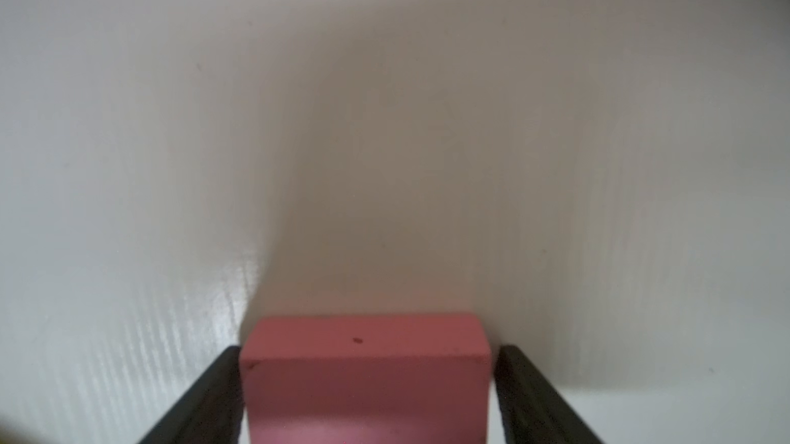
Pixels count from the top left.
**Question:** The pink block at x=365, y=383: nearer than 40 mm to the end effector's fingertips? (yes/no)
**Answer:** yes

